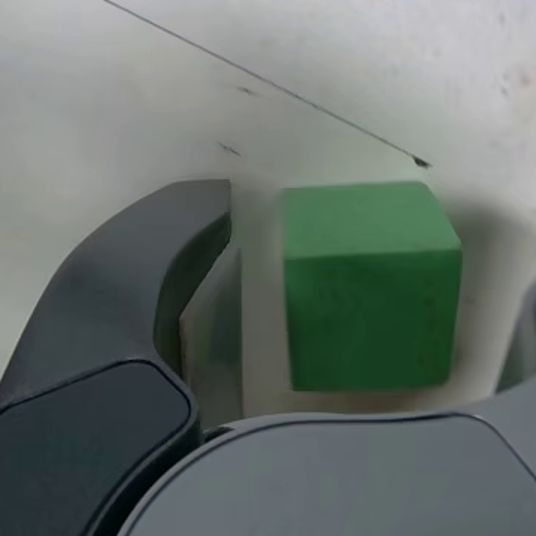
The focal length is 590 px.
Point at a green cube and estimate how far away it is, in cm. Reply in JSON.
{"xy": [371, 251], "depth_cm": 12.0}
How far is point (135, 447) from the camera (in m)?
0.066
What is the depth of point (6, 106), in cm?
15.3
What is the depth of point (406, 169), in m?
0.155
